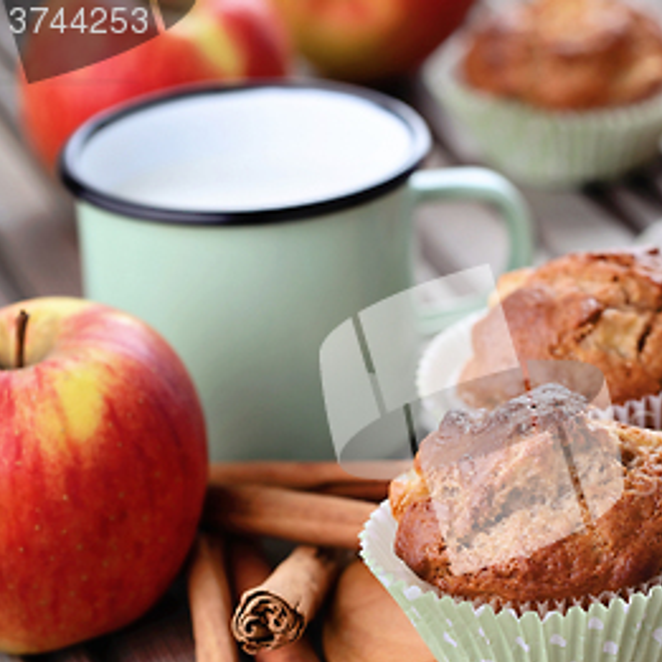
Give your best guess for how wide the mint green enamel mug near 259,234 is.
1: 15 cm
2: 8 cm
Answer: 2: 8 cm
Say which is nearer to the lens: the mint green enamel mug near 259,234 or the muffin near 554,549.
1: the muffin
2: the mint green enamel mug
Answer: 1: the muffin
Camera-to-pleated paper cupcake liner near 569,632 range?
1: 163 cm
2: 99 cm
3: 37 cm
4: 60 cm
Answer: 3: 37 cm
